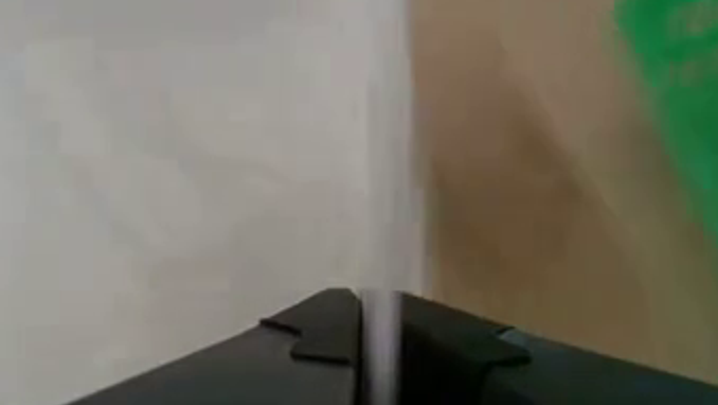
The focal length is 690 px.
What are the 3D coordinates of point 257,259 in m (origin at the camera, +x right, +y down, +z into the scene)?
(-0.026, 0.015, 0.175)

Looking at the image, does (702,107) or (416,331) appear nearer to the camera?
(416,331)

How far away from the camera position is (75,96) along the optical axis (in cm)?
17.3

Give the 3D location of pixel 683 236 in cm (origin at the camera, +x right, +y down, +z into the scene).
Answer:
(8.0, 0.8, 17.6)

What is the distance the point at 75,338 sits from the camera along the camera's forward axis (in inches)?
6.79

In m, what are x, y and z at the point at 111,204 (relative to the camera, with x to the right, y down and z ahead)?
(-0.064, 0.001, 0.173)

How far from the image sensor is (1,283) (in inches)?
6.72

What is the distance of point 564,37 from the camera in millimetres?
190

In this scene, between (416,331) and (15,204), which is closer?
(416,331)

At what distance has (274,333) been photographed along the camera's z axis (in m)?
0.073

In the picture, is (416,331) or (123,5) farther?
(123,5)

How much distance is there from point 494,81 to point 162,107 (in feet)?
0.298

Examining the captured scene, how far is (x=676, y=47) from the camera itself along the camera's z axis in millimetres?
180

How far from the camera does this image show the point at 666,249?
0.176 metres

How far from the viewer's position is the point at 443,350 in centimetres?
6.8

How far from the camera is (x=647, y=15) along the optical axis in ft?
0.597

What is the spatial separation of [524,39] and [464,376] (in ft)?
0.484

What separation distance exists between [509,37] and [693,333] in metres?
0.090

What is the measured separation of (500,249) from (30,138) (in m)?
0.128
